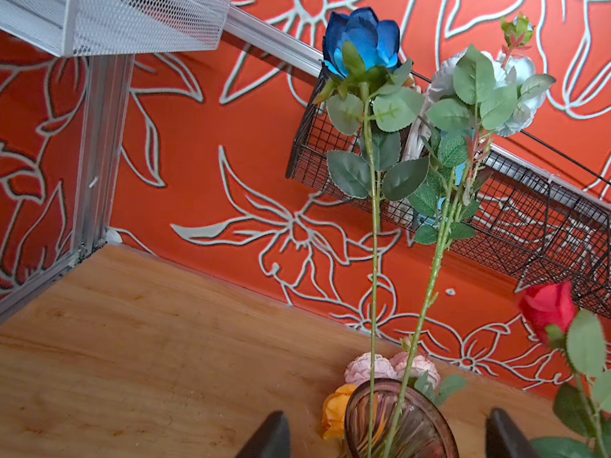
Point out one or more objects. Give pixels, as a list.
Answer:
- orange-yellow bloom (336, 407)

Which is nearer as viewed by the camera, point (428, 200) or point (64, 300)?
point (428, 200)

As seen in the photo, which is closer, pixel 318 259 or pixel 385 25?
pixel 385 25

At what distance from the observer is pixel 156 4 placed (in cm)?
32.6

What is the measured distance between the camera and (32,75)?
0.481 meters

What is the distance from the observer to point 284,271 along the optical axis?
68.0 centimetres

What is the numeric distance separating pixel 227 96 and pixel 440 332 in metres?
0.563

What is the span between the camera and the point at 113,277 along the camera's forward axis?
0.614 meters

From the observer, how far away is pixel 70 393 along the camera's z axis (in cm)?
45.7

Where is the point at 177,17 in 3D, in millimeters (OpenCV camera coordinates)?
(-114, -186, 363)

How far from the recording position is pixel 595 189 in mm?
502

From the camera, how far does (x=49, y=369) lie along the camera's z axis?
0.474 metres

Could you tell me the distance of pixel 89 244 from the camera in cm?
68.6

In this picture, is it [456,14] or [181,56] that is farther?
[181,56]

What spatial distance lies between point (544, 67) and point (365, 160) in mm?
394

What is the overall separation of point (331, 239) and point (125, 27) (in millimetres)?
414

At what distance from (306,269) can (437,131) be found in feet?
1.363

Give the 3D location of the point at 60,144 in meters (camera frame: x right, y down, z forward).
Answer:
(-0.322, -0.109, 0.568)
